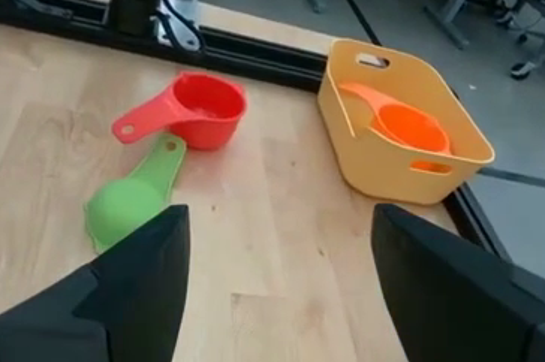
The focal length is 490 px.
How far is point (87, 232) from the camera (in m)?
0.361
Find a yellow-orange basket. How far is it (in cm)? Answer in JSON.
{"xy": [382, 165], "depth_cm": 45.9}
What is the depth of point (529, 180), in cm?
232.8
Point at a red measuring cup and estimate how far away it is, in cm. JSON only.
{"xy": [189, 115], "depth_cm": 43.0}
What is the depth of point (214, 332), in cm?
33.0
